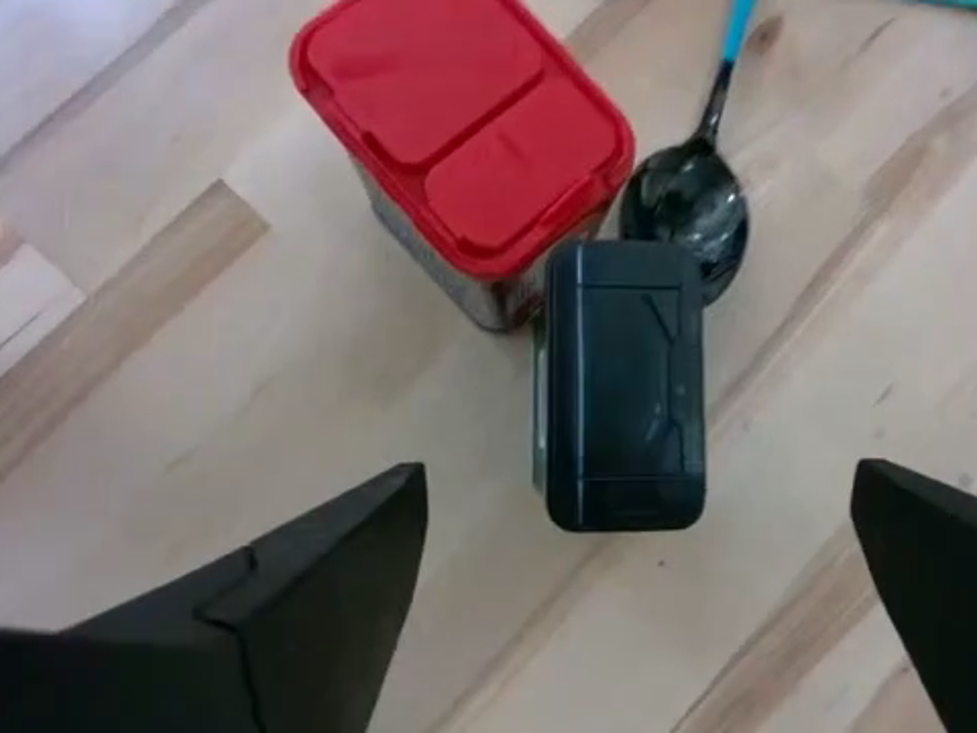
Q: Which horizontal way, in image terms, does the black spoon at (682, 202) need to be moved to align with the gripper?
A: Left
Q: does moving the black spoon at (682, 202) to the red-lidded tin at (483, 133) mean bringing it closer to the camera or farther from the camera?
A: Closer
Q: To narrow the gripper's gap from the red-lidded tin at (483, 133), is a move to the left or to the right needed?
A: Left
Q: Should the gripper move down or up in the image to line up with the black spoon at (682, 202)?
A: Up
